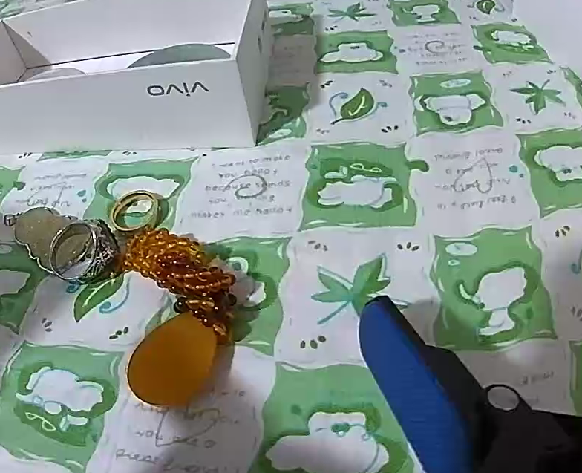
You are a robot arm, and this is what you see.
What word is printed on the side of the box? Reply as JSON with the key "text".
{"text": "vivo"}

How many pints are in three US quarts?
6 pints

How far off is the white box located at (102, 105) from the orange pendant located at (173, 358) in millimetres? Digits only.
121

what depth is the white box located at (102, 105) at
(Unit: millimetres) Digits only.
186

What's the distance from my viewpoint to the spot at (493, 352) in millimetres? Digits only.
132

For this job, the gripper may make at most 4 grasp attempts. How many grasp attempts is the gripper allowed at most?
4 attempts

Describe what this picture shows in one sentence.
Rings and an orange beaded piece of jewellery lie on a patterned cloth near an open white box, with a blue and black gripper finger reaching in.

